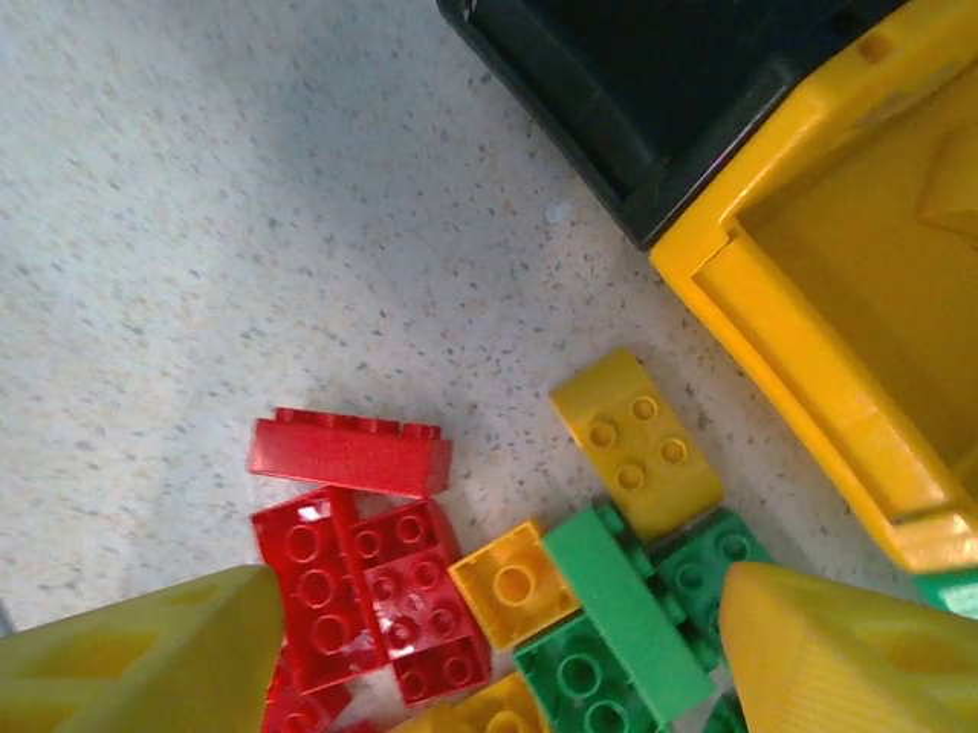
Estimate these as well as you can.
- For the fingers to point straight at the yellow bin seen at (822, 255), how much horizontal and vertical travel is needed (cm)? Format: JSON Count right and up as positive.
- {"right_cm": 11.1, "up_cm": 1.8}
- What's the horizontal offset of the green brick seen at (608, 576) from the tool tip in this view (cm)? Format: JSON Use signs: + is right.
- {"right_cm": 3.4}
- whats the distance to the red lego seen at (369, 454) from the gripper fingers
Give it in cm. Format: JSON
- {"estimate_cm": 11.2}
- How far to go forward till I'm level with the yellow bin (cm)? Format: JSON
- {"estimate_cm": 13.1}
